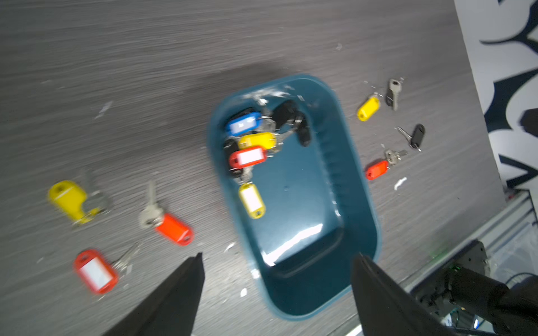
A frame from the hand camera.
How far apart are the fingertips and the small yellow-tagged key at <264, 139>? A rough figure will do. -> 17 centimeters
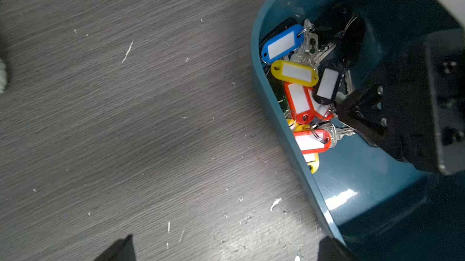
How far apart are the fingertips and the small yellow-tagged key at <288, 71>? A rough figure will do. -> 17 centimeters
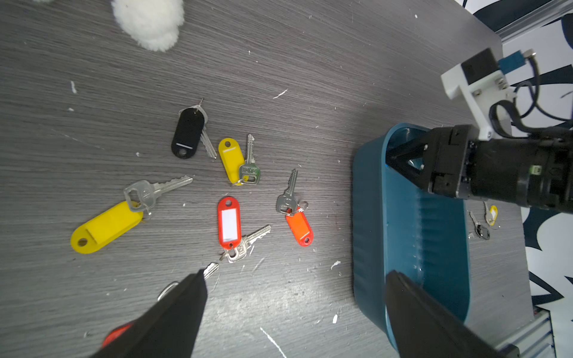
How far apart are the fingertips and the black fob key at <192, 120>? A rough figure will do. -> 17 centimeters
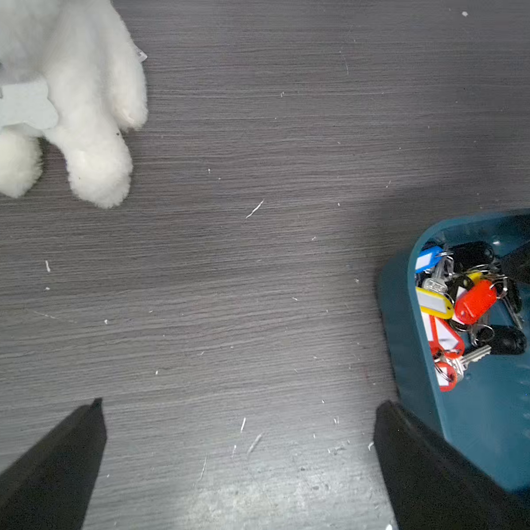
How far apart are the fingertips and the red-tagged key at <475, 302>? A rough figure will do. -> 27 centimeters
